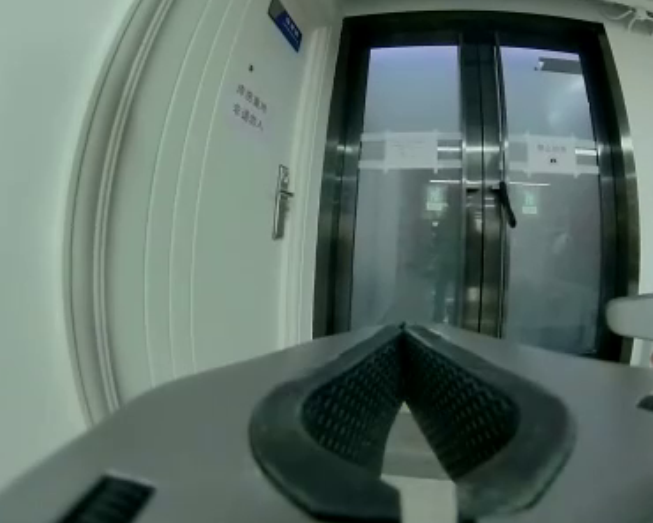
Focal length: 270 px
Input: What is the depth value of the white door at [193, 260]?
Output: 83.2cm
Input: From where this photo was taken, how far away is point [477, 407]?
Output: 6.8cm
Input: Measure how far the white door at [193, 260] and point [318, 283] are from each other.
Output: 83.5cm
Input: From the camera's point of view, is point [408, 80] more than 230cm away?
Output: nope
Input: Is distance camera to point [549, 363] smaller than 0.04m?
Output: nope
